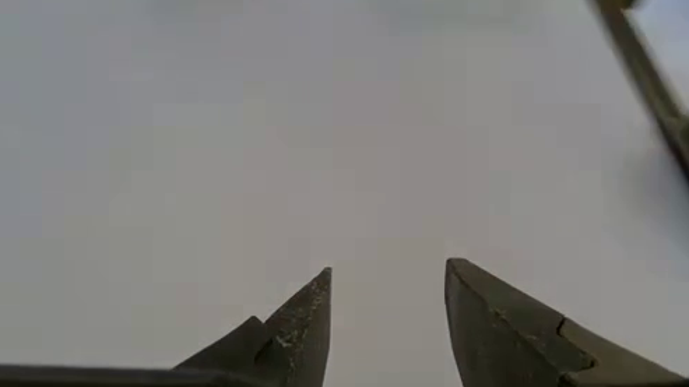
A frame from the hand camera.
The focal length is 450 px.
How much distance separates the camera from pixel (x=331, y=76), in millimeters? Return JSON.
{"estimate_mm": 308}
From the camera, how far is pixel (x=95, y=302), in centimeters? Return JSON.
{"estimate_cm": 21.9}
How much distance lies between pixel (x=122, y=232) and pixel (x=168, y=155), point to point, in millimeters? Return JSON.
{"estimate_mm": 54}
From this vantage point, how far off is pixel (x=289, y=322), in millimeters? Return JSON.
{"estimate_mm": 74}
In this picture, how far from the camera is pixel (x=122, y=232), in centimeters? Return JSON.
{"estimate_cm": 24.0}
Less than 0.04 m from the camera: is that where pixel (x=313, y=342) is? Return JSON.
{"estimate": false}
